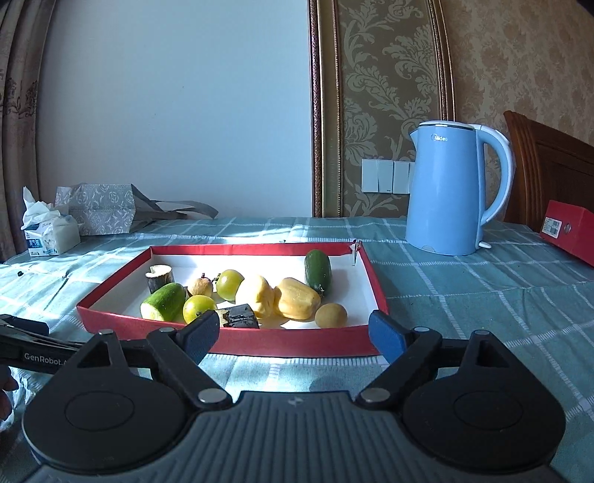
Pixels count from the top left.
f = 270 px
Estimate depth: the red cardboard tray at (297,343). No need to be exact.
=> 21 cm
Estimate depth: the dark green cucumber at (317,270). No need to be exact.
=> 31 cm
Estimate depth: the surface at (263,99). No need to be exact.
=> 71 cm
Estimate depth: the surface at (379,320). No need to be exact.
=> 12 cm
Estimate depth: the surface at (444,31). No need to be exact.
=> 55 cm
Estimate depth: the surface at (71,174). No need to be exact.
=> 85 cm
